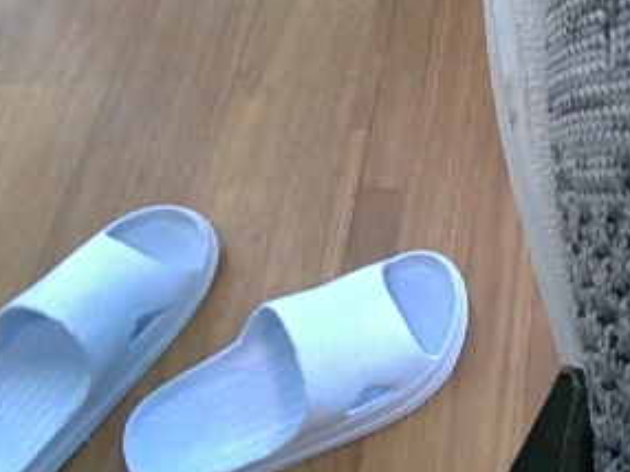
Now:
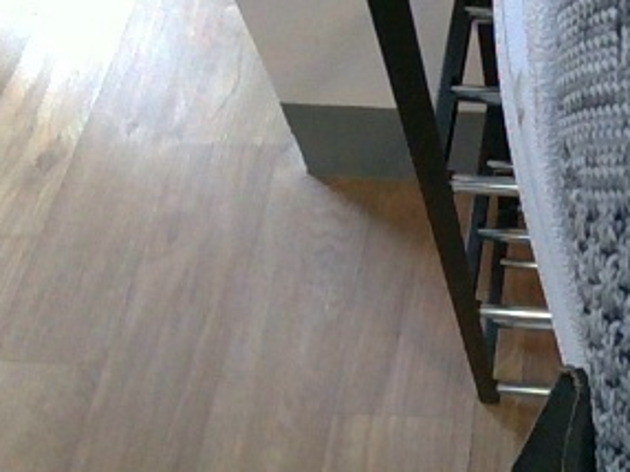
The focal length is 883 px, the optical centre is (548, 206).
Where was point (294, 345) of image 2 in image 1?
hidden
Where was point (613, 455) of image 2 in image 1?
on the gripper
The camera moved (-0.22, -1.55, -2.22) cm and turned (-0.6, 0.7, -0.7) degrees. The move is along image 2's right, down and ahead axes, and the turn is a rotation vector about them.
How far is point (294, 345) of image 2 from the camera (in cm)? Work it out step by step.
Match in image 1: hidden, so can't triangulate
Depth: about 68.4 cm
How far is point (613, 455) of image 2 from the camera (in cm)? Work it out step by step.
Match in image 1: it moves with the camera, so can't triangulate
Depth: about 8.0 cm
